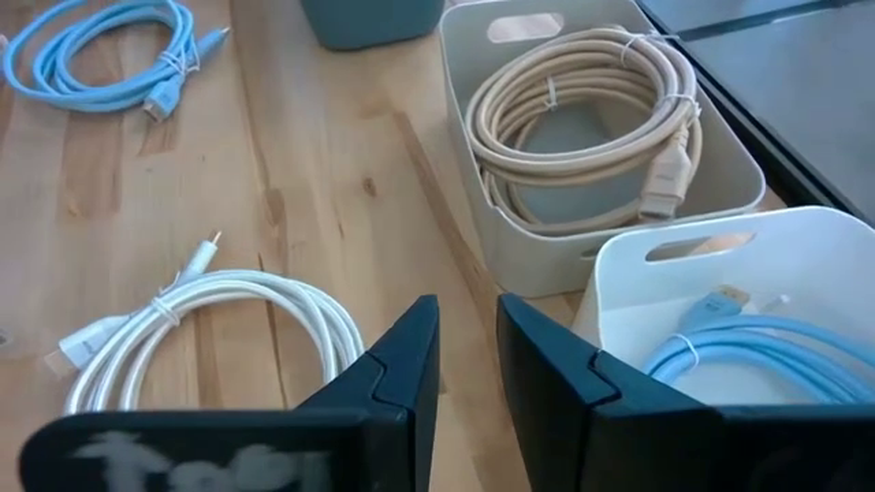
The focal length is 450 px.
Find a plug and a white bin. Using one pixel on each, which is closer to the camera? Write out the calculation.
Plug: at (663, 193), depth ≈ 21.0 cm
White bin: at (539, 265), depth ≈ 23.6 cm
Comparison: 21.0 < 23.6
Closer: plug
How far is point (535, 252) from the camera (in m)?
0.224
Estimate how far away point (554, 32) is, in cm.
31.6
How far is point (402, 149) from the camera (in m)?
0.346
